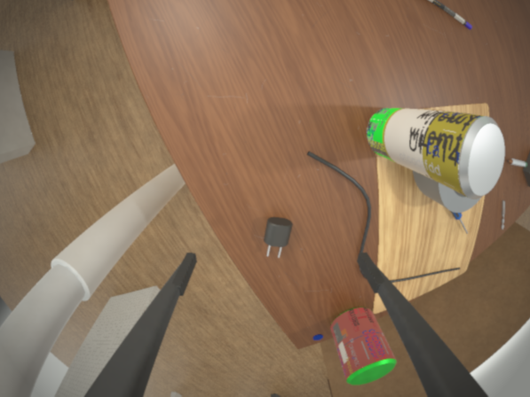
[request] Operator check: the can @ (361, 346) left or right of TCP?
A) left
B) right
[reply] B) right
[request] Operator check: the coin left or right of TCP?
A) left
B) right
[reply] B) right
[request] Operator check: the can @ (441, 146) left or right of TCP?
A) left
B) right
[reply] B) right
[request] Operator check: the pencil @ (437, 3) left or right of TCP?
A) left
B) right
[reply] B) right
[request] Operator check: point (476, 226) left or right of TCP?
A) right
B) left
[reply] A) right
